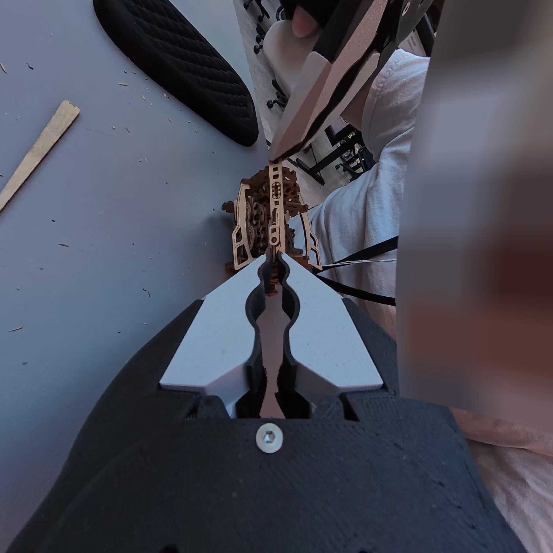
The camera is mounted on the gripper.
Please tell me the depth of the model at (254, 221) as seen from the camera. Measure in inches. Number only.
7.0

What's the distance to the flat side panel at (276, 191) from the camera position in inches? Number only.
6.6

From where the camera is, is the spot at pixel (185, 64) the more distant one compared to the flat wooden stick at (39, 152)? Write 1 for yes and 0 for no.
1

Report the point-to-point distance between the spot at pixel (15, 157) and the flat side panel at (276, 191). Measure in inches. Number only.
5.7

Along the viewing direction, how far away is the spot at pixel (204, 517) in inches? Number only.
1.6

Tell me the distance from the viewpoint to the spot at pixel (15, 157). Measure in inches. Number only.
4.8

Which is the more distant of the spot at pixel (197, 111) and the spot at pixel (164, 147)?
spot at pixel (197, 111)

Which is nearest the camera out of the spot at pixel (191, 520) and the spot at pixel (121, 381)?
spot at pixel (191, 520)

